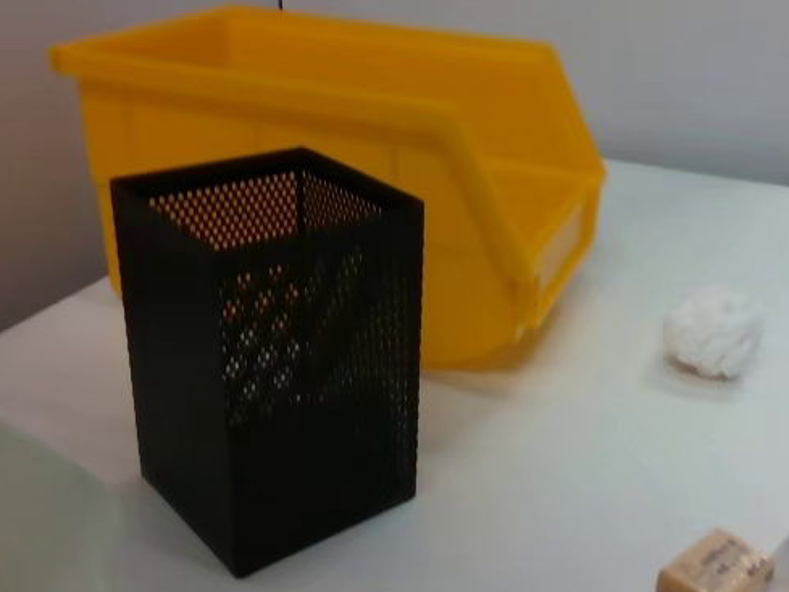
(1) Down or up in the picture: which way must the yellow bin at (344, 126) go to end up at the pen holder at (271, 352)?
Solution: down
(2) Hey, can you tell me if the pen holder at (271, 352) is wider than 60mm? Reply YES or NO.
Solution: YES
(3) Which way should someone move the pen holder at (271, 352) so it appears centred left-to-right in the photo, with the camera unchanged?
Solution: right
